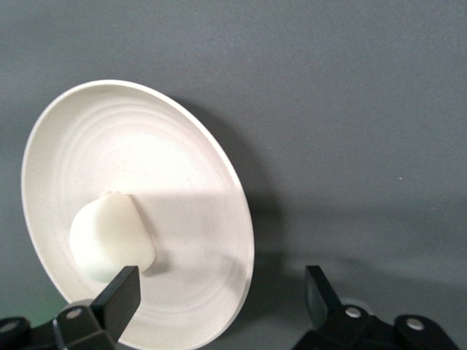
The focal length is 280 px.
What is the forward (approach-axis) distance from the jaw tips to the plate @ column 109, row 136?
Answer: Around 5.6 cm forward.
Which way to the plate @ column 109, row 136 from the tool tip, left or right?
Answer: Left, I think.
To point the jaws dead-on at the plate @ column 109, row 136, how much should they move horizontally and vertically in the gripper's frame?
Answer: You'd move 8.2 cm left and 8.3 cm up.
